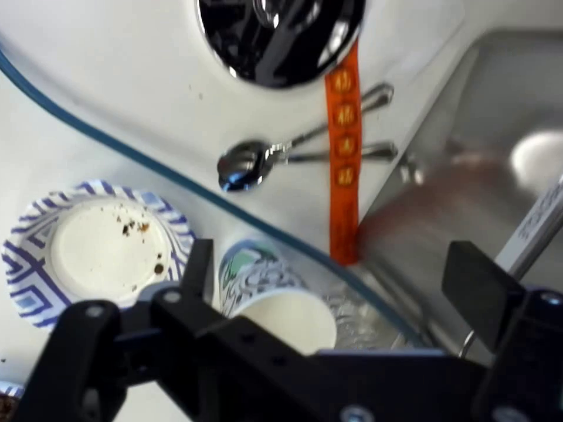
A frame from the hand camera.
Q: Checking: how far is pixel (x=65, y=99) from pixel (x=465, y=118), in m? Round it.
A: 0.31 m
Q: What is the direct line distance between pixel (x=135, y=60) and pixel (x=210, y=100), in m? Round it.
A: 0.06 m
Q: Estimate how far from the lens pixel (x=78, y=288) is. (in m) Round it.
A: 0.37 m
